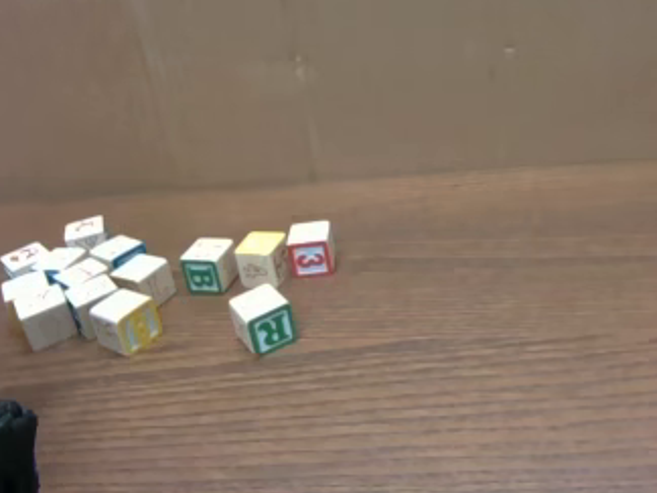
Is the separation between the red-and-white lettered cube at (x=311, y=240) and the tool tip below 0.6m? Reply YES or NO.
YES.
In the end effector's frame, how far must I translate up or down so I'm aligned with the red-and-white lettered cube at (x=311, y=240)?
Down: 0.159m.
